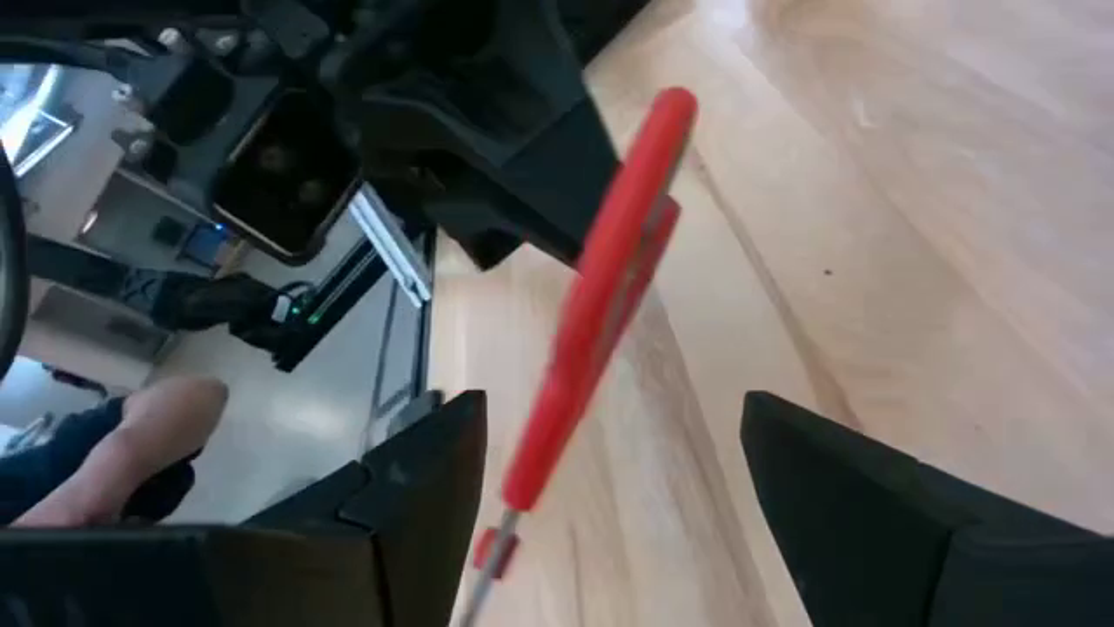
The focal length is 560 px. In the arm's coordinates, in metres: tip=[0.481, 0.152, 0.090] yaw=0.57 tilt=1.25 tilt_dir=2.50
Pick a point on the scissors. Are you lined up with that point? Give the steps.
Scissors: pixel (601, 296)
Going straight down, the gripper lands at: (839, 535)
Error right in the picture ≈ 0.008 m (measured parallel to the ground, though from here the point appears left of the landing spot)
Error up in the picture ≈ 0.018 m
Picture right, in the arm's axes = (cos(yaw), sin(yaw)) = (cos(0.57), sin(0.57)) = (0.842, 0.540)
Picture up, in the arm's axes = (-sin(yaw), cos(yaw)) = (-0.540, 0.842)
Move = error right × picture right + error up × picture up = 0.008 × (0.842, 0.540) + 0.018 × (-0.540, 0.842) = (-0.003, 0.019) m
New position = tip + move = (0.481, 0.152) + (-0.003, 0.019) = (0.478, 0.171) m
Distance to move = √((-0.003)² + 0.019²) = 0.019 m
Lined up (within 0.02 m)? 0.019 < 0.02, so yes
